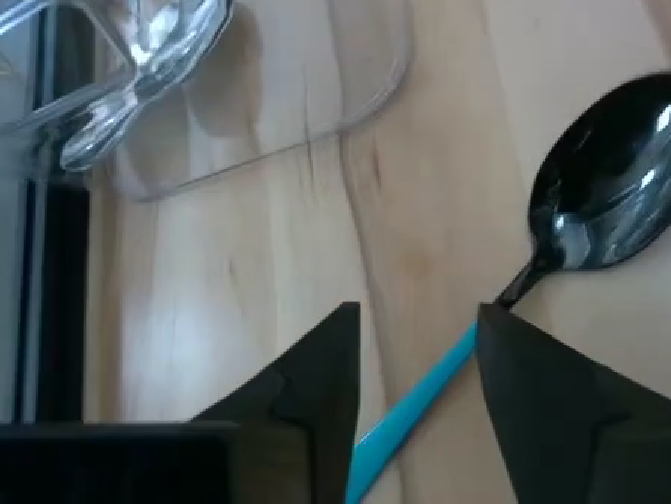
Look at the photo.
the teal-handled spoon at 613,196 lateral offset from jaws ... Right by 4.7 centimetres.
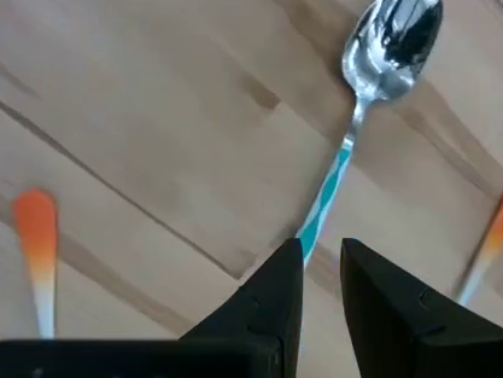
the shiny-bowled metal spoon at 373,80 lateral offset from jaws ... Right by 2.9 centimetres.
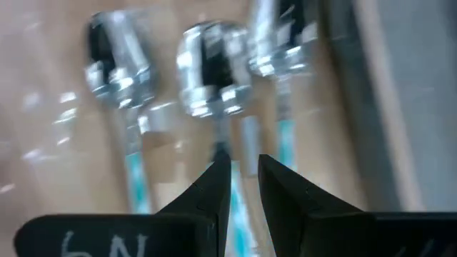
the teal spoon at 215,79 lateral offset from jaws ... Left by 1.8 centimetres.
